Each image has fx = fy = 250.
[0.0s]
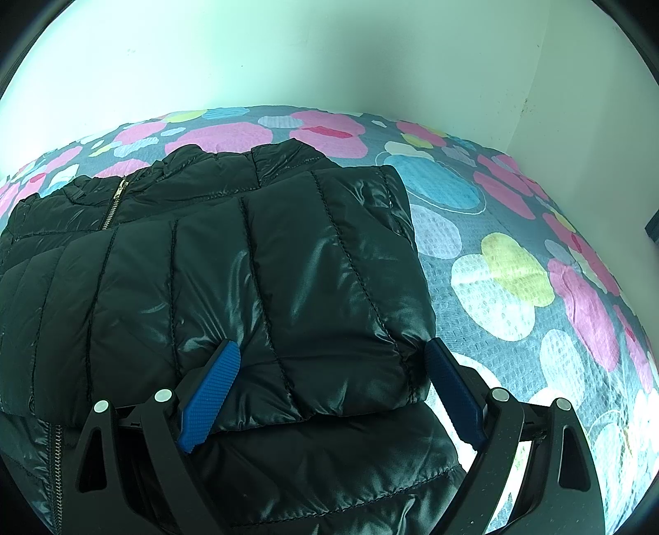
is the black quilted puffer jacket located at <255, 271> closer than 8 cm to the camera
No
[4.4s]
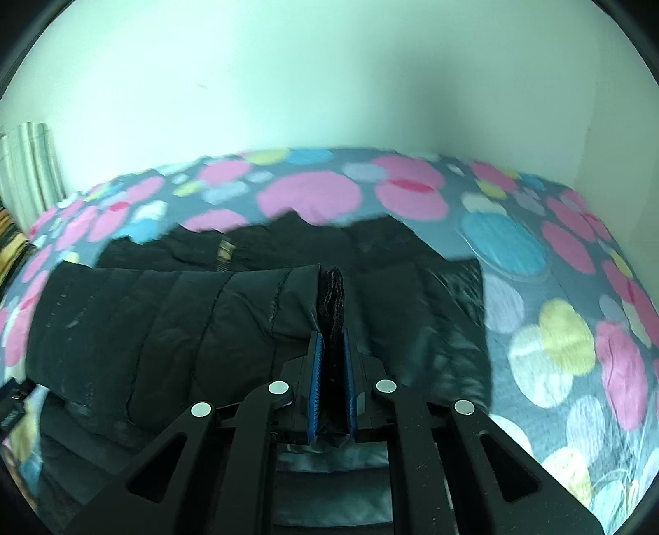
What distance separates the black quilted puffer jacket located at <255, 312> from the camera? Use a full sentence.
In this image, the depth of the black quilted puffer jacket located at <255, 312> is roughly 12.6 cm.
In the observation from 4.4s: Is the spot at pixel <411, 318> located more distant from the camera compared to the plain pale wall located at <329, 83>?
No
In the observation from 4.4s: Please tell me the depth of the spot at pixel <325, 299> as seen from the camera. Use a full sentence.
The camera is separated from the spot at pixel <325, 299> by 13.0 cm.
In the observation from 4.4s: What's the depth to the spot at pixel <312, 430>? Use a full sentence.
The camera depth at the spot at pixel <312, 430> is 6.2 cm.
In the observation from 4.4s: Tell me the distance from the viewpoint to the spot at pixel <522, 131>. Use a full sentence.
The z-distance from the camera to the spot at pixel <522, 131> is 44.6 cm.
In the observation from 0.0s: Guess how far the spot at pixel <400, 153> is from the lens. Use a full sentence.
The spot at pixel <400, 153> sits 35.6 cm from the camera.
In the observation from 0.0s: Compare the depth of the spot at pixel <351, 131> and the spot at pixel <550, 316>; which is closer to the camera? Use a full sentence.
When the spot at pixel <351, 131> and the spot at pixel <550, 316> are compared by distance to the camera, the closer is the spot at pixel <550, 316>.
